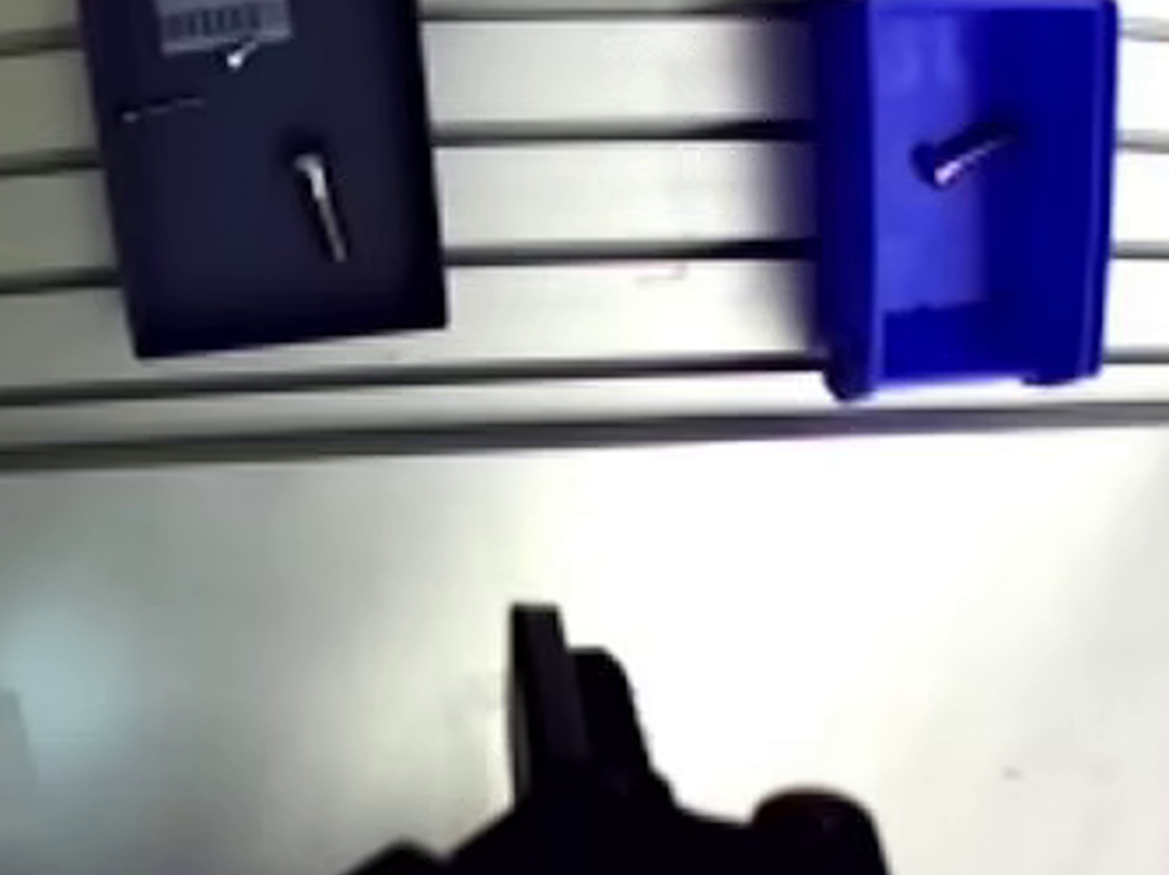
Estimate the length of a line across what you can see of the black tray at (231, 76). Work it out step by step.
Physical size: about 12.6 cm
Edge pixels: (94, 91), (417, 56)
Apparent size = sqrt((417 - 94)^2 + (91 - 56)^2) = 325 px
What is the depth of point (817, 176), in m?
0.52
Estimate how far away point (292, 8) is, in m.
0.49
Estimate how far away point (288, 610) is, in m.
0.59
